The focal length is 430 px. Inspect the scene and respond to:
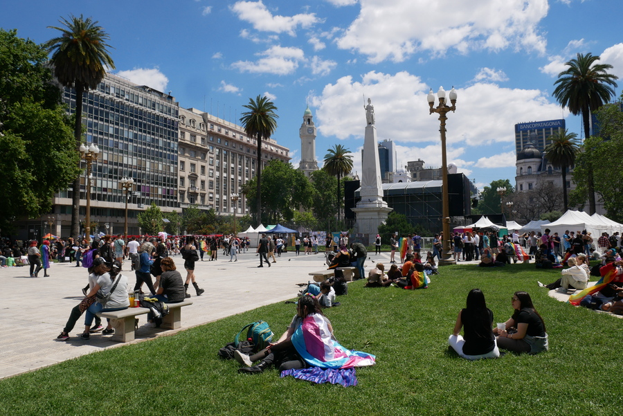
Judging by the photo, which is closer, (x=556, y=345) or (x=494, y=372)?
(x=494, y=372)

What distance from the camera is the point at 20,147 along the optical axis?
26.1m

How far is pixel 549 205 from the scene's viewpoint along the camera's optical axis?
7269 cm

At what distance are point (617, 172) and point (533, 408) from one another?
26.9 m

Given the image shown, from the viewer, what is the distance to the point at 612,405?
3.94 meters

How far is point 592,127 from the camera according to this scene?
2857 inches

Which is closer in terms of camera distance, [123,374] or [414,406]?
[414,406]

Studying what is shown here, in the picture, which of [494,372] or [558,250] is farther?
[558,250]

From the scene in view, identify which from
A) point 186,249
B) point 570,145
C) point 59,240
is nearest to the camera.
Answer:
point 186,249

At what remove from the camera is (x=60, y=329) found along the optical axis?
26.3 feet

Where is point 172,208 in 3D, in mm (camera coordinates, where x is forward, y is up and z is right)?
(77688, 0, -24794)

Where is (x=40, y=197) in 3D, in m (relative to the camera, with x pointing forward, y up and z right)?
(30.38, 0.73, -18.93)

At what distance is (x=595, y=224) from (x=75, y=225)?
35.8 m

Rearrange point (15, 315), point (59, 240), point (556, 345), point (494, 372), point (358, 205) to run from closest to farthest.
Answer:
point (494, 372), point (556, 345), point (15, 315), point (59, 240), point (358, 205)

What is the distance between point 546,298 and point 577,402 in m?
6.40

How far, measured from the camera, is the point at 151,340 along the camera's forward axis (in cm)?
700

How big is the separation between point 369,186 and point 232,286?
2679 centimetres

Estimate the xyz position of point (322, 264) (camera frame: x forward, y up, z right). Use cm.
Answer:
(2486, -321, 61)

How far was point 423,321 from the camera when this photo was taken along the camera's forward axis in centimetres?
773

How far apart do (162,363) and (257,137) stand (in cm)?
4792

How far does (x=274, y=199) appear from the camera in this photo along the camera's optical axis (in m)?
72.4

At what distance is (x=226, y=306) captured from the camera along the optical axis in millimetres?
10445

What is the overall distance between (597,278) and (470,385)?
11237mm
